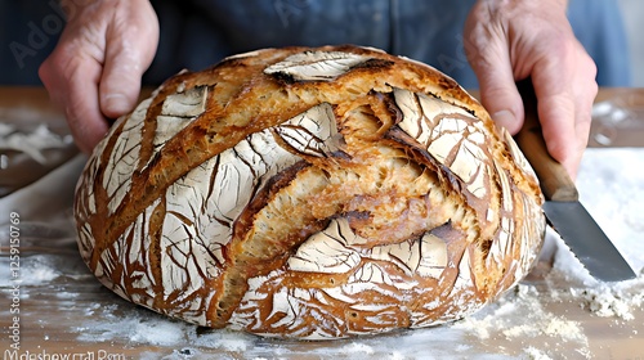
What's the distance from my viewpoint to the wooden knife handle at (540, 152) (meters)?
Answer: 0.843 m
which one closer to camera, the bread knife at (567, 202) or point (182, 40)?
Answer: the bread knife at (567, 202)
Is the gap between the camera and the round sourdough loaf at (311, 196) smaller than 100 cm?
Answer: yes
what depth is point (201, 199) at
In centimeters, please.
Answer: 74.2 cm
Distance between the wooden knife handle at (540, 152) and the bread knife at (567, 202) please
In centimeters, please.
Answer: 4.5 cm
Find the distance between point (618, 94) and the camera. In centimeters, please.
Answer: 108.1 cm
